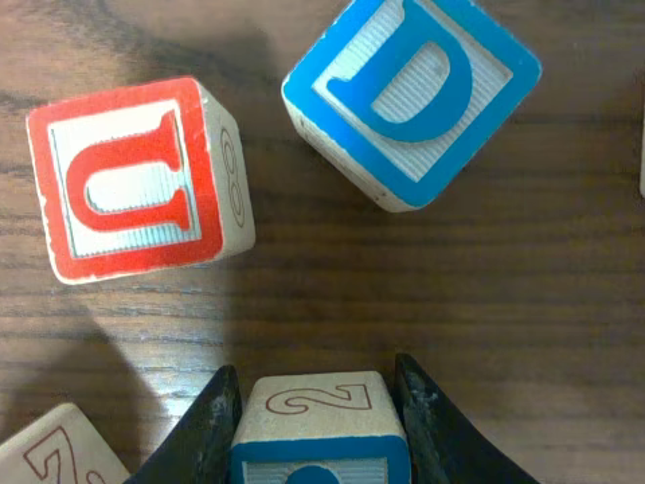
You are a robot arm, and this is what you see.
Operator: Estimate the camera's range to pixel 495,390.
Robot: About 4.0 inches.
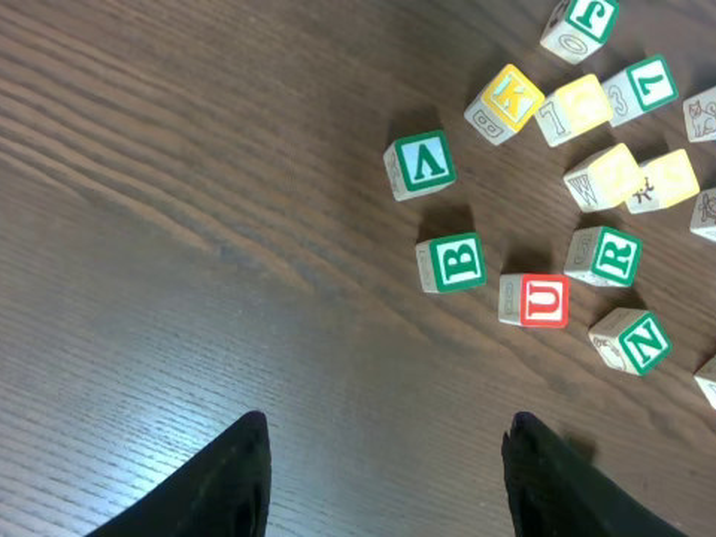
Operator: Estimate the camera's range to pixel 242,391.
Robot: About 11.1 inches.
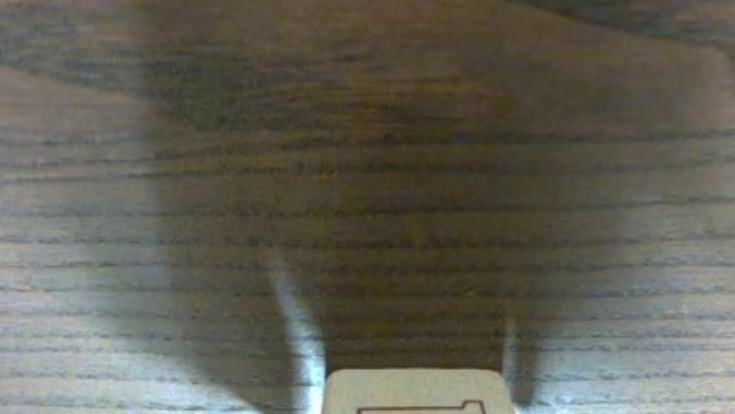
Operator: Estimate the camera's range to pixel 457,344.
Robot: About 3.8 inches.
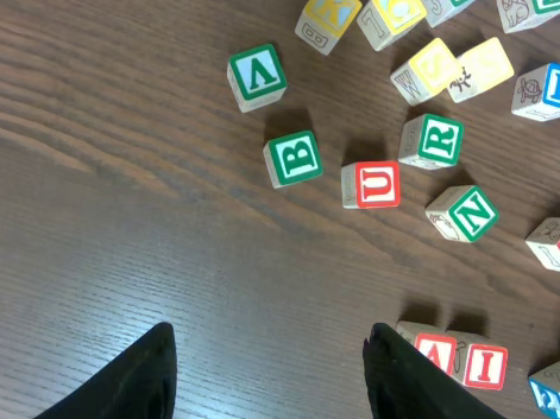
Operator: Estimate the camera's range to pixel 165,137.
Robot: About 10.4 inches.
